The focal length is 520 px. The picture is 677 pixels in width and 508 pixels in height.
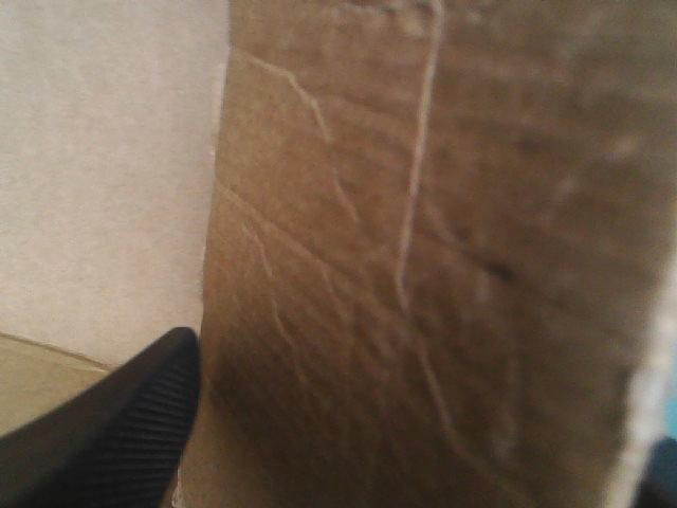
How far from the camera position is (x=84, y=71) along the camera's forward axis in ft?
0.567

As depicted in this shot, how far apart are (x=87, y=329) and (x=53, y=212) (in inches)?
1.76

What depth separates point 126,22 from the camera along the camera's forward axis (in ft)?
0.547

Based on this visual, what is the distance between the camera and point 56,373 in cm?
20.0

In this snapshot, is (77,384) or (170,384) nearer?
(170,384)

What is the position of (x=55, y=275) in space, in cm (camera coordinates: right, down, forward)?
(-10.3, 1.7, 19.2)

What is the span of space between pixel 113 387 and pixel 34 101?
0.130 metres

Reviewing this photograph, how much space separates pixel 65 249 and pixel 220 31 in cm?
9.6

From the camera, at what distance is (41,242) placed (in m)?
0.190

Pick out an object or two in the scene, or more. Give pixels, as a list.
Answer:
- raised board panel (423, 266)

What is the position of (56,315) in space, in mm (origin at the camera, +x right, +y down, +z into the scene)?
(-104, 32, 196)

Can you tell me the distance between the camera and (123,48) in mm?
169

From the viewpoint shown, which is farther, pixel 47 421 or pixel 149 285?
pixel 149 285

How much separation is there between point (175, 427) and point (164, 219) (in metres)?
0.090

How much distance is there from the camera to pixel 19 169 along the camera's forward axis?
0.605ft

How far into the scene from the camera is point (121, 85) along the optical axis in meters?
0.171

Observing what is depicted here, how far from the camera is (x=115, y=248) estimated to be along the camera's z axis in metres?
0.186
